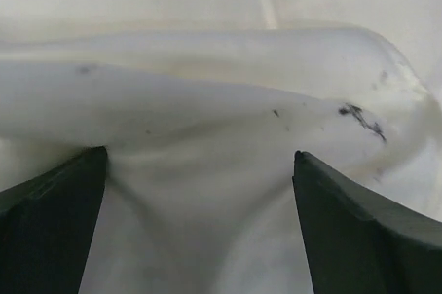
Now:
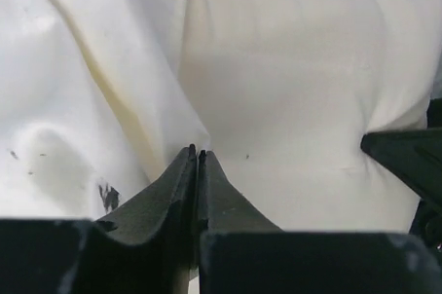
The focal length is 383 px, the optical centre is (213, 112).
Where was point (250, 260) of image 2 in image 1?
on the gripper
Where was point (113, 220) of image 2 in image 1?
on the gripper
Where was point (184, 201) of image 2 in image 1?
on the gripper
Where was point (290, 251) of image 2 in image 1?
on the gripper
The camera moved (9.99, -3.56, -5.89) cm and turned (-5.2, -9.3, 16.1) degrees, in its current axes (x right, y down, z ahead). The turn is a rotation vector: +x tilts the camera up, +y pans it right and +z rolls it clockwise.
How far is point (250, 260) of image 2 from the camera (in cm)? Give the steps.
Match in image 1: it moves with the camera, so can't triangulate
Depth by eye ≈ 3.2 cm
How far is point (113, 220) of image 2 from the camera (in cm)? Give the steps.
Match in image 1: it moves with the camera, so can't triangulate
Depth by eye ≈ 8.0 cm
